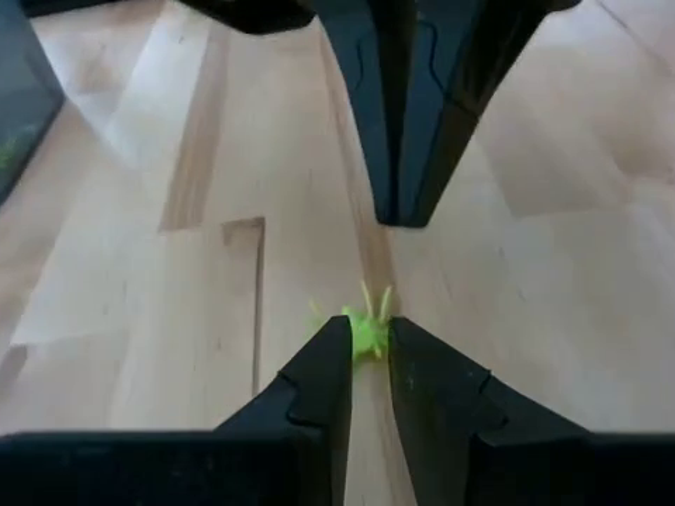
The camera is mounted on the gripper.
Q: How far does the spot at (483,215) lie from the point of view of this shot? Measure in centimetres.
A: 15.8
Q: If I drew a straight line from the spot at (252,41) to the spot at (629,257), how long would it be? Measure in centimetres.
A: 23.8
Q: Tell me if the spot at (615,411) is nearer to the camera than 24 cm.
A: Yes
